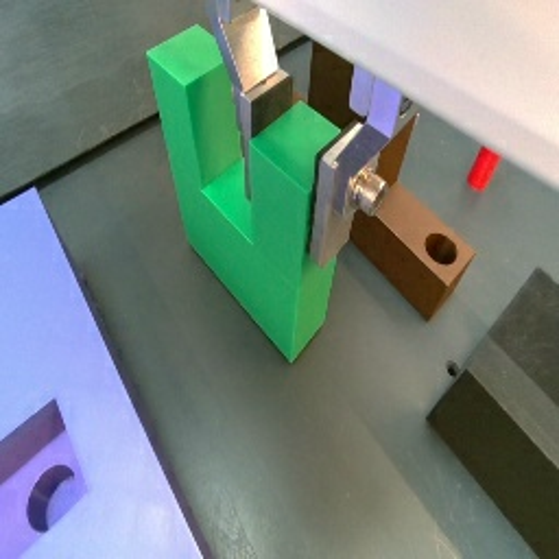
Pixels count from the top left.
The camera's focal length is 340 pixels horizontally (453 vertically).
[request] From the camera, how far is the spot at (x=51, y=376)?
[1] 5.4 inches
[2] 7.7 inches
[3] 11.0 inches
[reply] 1
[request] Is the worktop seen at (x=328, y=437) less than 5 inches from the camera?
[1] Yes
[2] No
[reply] 2
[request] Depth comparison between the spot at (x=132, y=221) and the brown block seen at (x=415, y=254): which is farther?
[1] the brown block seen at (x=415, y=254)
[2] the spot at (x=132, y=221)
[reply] 2
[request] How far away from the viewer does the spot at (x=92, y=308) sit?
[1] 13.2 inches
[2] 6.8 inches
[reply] 2
